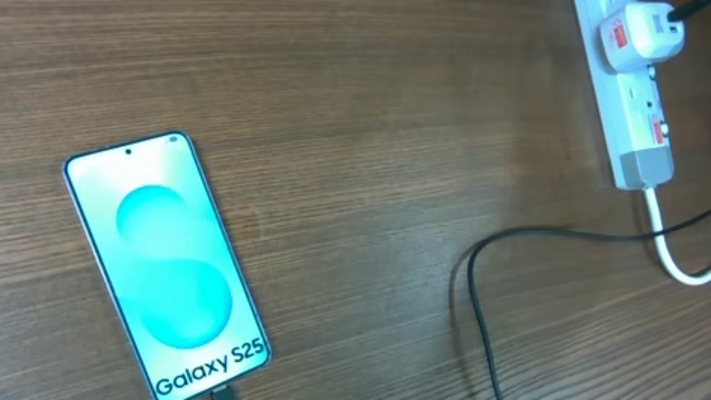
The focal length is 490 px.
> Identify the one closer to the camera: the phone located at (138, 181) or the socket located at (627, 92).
The phone.
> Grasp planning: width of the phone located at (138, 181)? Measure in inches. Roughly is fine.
Around 3 in.
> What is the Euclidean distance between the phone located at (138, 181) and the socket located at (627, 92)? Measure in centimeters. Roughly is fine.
Around 41 cm.
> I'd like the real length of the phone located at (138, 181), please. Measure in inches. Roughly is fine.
Around 6 in.
